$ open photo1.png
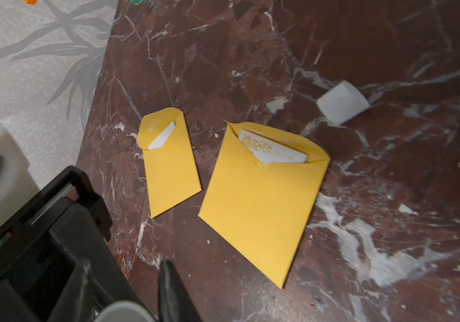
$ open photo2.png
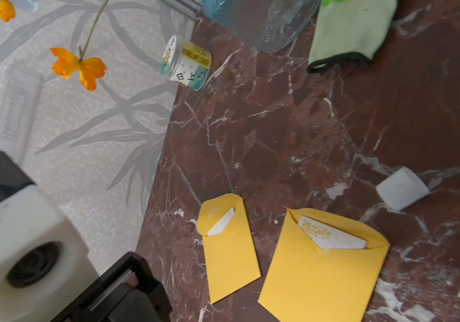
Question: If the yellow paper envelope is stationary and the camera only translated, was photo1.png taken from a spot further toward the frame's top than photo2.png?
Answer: no

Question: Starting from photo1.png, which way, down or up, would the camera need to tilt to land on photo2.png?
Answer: up

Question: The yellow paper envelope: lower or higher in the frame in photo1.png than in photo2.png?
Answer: higher

